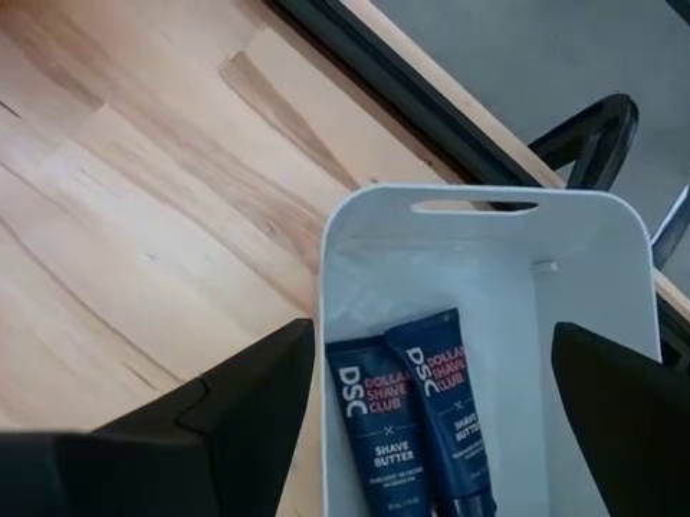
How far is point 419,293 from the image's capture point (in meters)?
0.249

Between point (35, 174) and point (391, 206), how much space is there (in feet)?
0.545

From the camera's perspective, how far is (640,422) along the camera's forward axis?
70 mm

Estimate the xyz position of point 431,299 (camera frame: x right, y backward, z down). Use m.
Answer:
(0.047, -0.250, 0.022)

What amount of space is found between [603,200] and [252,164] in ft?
0.549

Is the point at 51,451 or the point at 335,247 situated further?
the point at 335,247

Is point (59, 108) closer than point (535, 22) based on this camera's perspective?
Yes

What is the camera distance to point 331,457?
0.232 meters

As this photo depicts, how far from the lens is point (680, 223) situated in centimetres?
129.0

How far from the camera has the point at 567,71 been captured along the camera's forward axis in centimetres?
127.9

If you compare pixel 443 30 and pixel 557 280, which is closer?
pixel 557 280

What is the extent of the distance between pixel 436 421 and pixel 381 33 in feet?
0.673

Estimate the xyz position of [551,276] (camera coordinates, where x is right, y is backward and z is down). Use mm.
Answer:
(112, -245, 10)

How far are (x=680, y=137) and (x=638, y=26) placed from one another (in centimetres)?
36.3

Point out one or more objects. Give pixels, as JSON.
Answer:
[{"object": "white bin", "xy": [362, 216]}]

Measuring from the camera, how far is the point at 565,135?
0.921 ft

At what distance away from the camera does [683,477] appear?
0.200ft

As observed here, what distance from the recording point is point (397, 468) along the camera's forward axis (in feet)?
0.717
